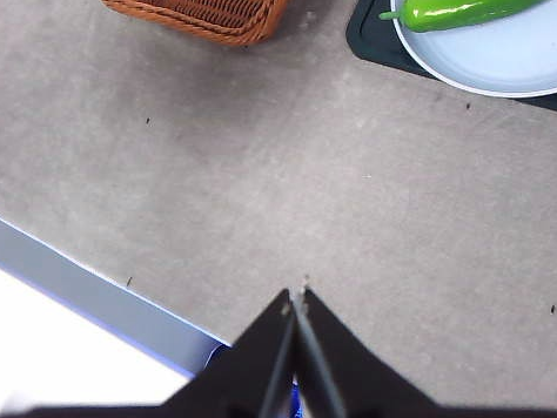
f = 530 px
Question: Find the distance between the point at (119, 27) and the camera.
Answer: 56.5 centimeters

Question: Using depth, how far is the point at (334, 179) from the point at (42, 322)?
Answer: 31.3 centimeters

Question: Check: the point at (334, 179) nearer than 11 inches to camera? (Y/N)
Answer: N

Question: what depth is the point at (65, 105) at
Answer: 56.6 centimeters

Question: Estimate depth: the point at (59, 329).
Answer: 51.0 centimeters

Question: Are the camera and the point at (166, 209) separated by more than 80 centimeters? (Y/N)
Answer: N

